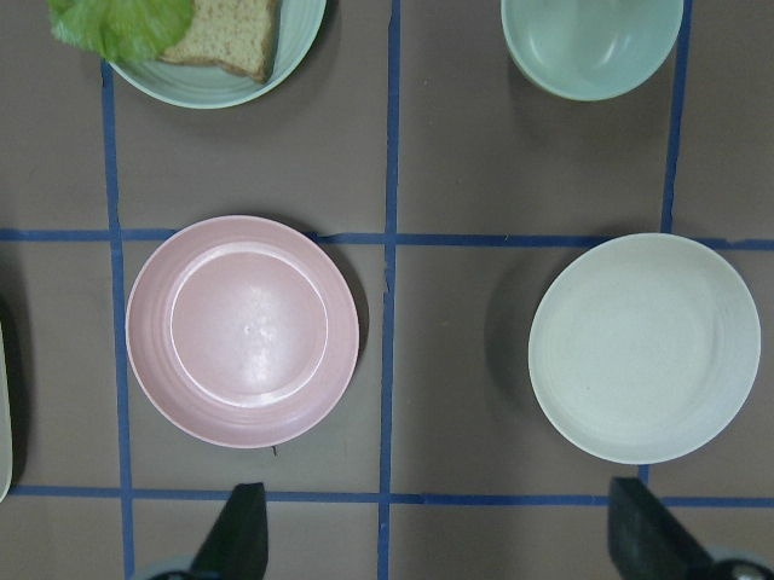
Would the centre of the photo get closer to the pink plate located at <243, 317> if the pink plate located at <243, 317> were nudged slightly rightward?
Answer: Yes
To centre the cream-white plate located at <646, 331> in the shot, which way should the camera pan, left or right?
Answer: Right
